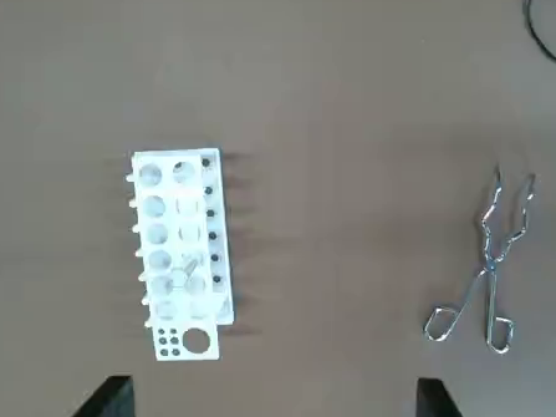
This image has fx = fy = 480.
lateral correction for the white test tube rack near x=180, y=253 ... left
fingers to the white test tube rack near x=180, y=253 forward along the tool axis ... 343 millimeters
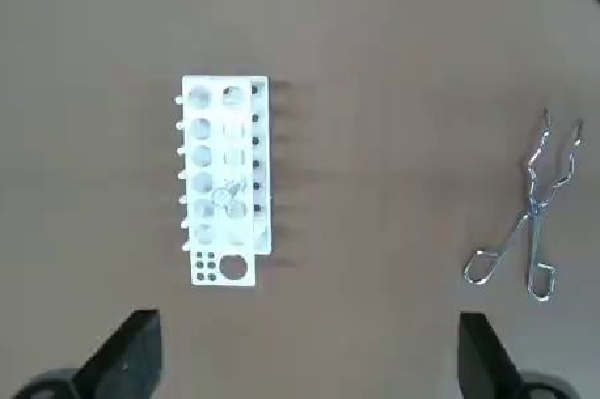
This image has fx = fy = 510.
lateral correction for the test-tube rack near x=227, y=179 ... left
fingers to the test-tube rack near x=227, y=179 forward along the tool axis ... 370 millimeters
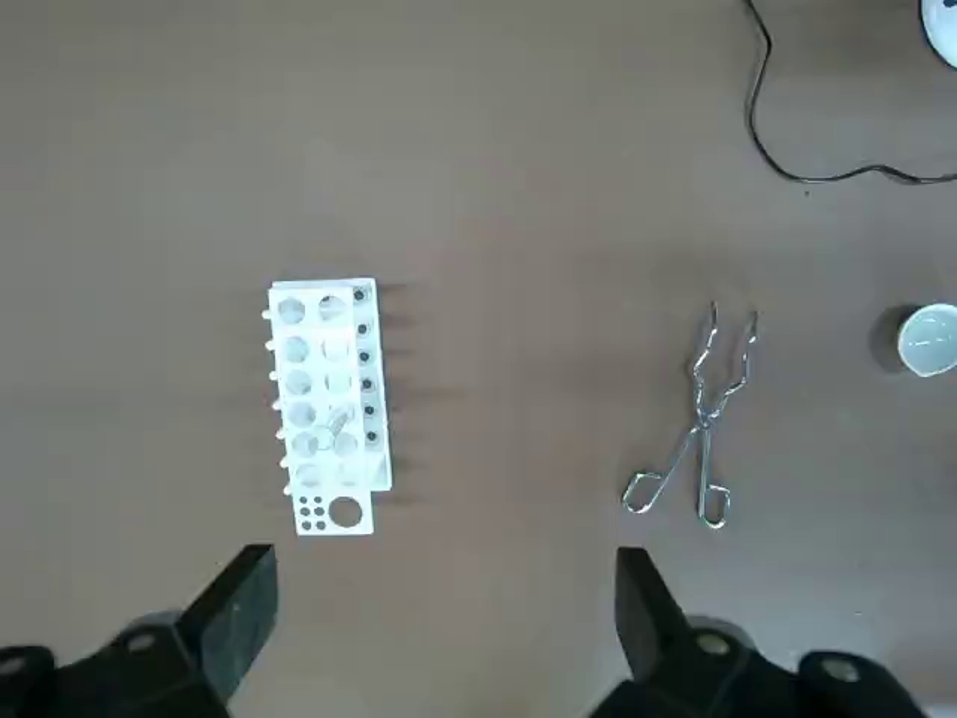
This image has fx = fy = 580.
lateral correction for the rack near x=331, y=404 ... left
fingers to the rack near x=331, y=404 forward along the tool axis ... 337 millimeters
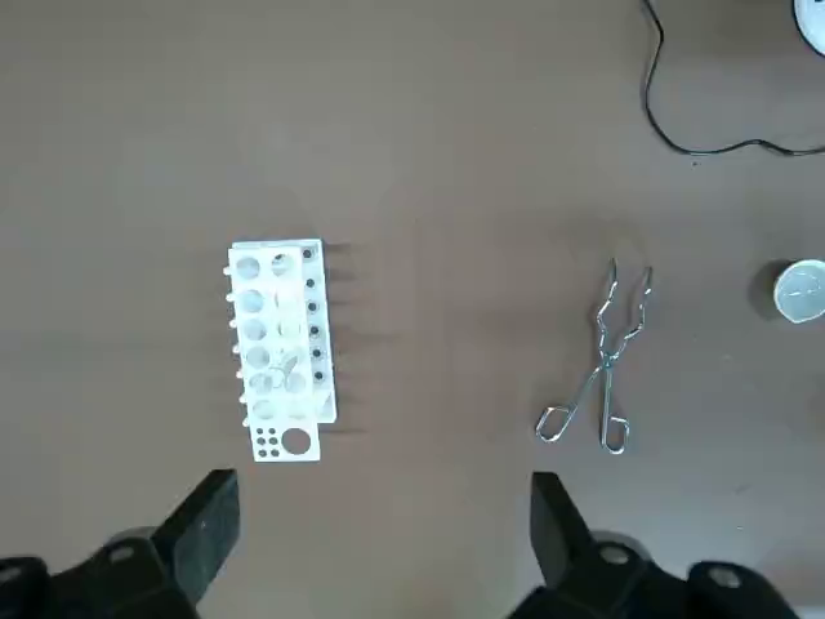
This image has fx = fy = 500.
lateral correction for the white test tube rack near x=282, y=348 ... left
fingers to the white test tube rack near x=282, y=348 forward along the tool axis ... 335 millimeters
